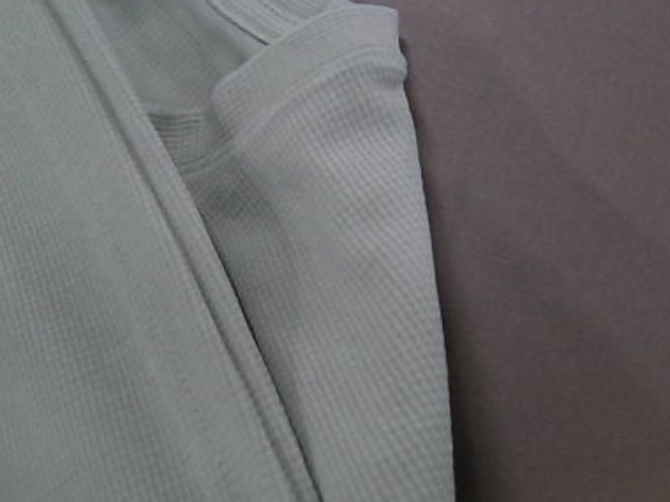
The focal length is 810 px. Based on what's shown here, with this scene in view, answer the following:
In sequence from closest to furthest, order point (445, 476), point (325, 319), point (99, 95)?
1. point (445, 476)
2. point (325, 319)
3. point (99, 95)

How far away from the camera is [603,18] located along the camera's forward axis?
0.754 feet

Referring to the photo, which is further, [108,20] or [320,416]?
[108,20]

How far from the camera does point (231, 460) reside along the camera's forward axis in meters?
0.200

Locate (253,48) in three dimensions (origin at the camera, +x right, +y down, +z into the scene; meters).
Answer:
(-0.024, -0.060, 0.245)

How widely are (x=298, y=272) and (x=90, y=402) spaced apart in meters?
0.067

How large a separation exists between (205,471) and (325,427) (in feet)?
0.111

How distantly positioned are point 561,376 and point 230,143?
11.3 centimetres

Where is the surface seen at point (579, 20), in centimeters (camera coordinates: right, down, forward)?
(6.7, -6.4, 23.1)

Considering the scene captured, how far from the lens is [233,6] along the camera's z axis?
250 mm

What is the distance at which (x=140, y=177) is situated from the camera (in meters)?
0.234

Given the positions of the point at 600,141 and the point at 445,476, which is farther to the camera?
the point at 600,141

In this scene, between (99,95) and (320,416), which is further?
(99,95)

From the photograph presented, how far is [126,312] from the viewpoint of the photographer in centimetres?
22.2

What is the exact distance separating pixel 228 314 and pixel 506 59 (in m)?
0.106

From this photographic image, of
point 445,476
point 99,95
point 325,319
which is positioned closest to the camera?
point 445,476

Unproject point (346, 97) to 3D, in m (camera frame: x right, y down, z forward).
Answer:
(0.003, -0.043, 0.231)

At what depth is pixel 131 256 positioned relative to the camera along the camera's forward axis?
0.227 metres

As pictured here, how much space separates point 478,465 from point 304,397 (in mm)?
51

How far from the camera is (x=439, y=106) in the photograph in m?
0.234

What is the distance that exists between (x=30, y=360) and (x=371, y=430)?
0.105m

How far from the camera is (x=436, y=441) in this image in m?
0.180

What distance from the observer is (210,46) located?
0.818 ft
